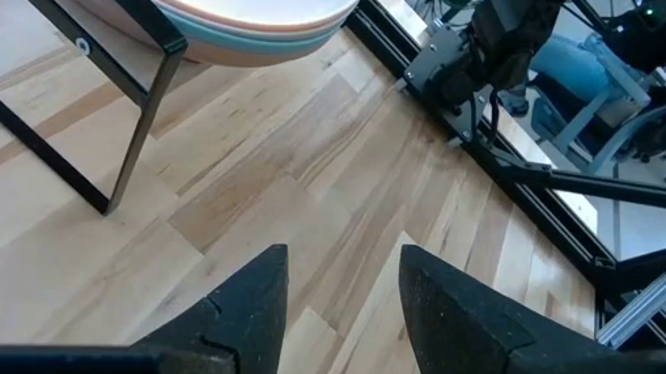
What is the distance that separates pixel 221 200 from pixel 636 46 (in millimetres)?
1811

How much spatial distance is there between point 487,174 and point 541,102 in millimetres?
1695

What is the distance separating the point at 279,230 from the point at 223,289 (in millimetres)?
284

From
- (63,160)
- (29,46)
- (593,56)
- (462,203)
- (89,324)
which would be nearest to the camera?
(89,324)

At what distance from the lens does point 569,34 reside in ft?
6.56

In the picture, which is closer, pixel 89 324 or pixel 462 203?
pixel 89 324

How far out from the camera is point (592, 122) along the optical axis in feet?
6.39

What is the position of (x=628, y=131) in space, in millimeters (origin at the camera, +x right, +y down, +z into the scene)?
(1255, -236, 1856)

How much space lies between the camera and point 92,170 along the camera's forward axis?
288mm

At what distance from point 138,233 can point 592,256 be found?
2.060 feet

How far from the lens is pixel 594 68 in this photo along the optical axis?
1.89 m

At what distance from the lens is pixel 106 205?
28.2 cm

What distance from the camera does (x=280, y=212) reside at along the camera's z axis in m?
0.37

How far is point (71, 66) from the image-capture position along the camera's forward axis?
31.2cm

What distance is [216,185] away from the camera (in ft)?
1.13

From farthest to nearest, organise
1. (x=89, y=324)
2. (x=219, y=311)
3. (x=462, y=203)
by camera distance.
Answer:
(x=462, y=203)
(x=89, y=324)
(x=219, y=311)

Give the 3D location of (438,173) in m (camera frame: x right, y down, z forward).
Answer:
(0.131, -0.017, 0.538)

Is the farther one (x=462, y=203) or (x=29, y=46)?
(x=462, y=203)

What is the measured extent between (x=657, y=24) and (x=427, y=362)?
6.127 feet

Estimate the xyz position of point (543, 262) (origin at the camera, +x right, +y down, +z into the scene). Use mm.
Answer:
(287, 103, 590)

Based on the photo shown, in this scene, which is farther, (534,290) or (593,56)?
(593,56)

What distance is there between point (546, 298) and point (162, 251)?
48.2 cm

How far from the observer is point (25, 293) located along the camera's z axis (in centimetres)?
23.5
